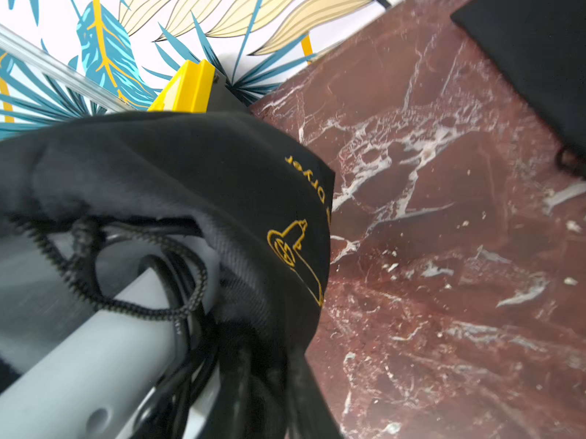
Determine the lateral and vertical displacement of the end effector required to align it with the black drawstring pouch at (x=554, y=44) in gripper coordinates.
right 26.6cm and up 11.8cm
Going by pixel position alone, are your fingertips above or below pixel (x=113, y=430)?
above
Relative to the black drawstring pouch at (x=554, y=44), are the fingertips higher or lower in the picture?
lower
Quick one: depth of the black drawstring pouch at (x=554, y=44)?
approximately 22.9cm
